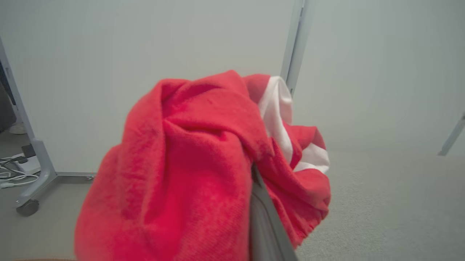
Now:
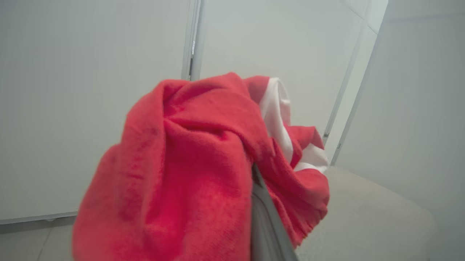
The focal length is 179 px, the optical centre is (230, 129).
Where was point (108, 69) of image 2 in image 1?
[219, 40]
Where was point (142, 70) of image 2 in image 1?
[249, 39]
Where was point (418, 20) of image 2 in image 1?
out of view
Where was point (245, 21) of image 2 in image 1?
out of view
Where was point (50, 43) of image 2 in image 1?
[174, 18]
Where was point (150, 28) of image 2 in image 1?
out of view
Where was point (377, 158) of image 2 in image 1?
out of view
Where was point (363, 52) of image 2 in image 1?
out of view
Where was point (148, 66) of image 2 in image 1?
[255, 33]
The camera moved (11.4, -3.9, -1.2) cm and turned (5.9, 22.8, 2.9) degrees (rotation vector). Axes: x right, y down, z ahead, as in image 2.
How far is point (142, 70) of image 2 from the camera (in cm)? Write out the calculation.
In image 1: (249, 39)
Lens distortion: small
With the camera's turn undone = (249, 39) rotated by (-5.9, -22.8, -2.9) degrees = (173, 59)
Parallax in x = 173 - 142 = 31 px
Pixels from centre = 173 - 230 = -57 px
Depth = (focal length · move right - pixels from centre · move ahead) / parallax = (179 · 11.4 - (-57) · (-1.2)) / 31 = (2040.6 - 68.4) / 31 = 1972.2 / 31 = 63.6 cm
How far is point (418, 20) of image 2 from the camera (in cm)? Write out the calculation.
In image 1: out of view, so can't triangulate
Depth by eye ≈ 70.1 cm
